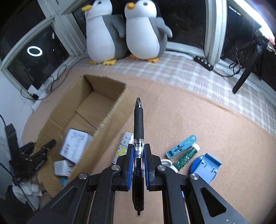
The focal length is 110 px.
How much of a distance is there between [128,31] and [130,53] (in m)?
0.113

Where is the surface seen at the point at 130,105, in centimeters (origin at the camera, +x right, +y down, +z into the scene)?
(-1.6, -2.7, 20.1)

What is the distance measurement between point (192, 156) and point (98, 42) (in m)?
0.419

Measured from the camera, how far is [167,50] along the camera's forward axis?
31.3 cm

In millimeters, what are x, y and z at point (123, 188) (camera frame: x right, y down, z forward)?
(-11, 49, 64)

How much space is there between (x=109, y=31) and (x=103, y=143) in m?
0.341

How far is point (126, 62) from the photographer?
0.324m

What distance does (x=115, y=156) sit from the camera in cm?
18.0

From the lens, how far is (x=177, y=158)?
0.164 meters

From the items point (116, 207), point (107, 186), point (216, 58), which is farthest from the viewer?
point (216, 58)

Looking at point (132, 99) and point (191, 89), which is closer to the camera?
point (132, 99)

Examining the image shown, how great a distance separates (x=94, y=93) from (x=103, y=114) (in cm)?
9.0

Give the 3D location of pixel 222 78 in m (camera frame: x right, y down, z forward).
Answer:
(0.235, -0.116, 0.216)

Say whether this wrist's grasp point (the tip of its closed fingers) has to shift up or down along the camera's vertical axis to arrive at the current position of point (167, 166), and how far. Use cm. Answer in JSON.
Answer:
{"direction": "down", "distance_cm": 3.5}

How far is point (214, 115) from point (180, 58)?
0.703ft

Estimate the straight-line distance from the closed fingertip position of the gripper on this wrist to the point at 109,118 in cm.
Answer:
6.4

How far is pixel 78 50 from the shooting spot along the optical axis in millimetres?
495

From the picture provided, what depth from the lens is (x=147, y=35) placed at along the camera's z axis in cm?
21.6

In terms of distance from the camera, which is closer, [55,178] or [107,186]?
[107,186]

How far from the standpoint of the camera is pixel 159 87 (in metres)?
0.241

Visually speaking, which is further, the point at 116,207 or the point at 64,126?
the point at 64,126

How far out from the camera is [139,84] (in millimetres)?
258

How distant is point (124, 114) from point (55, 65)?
0.661 m

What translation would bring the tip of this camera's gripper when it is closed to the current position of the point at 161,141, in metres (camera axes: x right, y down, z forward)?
(0.040, 0.002, 0.055)

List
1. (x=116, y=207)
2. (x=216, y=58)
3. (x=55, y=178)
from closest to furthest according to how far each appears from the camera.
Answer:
(x=116, y=207), (x=55, y=178), (x=216, y=58)

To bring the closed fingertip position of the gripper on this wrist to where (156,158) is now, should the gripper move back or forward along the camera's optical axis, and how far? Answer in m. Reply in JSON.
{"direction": "back", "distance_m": 0.035}

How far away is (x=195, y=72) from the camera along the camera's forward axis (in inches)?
9.58
